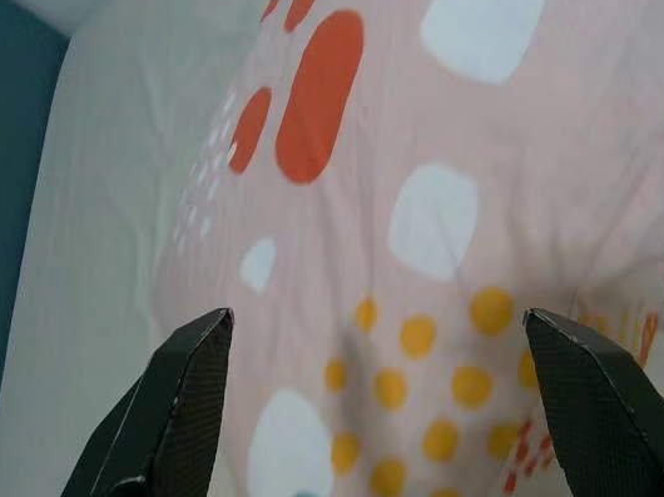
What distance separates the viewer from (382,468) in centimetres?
15.9

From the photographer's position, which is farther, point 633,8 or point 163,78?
point 163,78

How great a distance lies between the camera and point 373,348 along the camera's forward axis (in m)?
0.165

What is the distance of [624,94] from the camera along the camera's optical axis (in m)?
0.154

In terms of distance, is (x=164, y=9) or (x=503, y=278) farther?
(x=164, y=9)

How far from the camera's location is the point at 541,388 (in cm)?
10.9

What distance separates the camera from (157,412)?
0.075 metres

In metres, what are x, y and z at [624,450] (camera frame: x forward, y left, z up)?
(0.075, -0.044, -0.030)

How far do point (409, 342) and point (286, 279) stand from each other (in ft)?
0.189

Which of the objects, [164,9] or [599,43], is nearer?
[599,43]

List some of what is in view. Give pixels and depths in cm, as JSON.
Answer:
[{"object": "pillow", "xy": [436, 217], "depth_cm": 16.6}]

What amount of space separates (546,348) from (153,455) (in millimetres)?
79

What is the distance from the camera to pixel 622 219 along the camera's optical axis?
0.153 metres

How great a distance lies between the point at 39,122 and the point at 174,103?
1.094 ft

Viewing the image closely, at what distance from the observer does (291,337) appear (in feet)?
0.608

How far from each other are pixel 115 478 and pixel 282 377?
0.120 m

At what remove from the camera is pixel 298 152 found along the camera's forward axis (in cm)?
21.2

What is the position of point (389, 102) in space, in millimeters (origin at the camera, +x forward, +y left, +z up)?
(183, -20, 52)
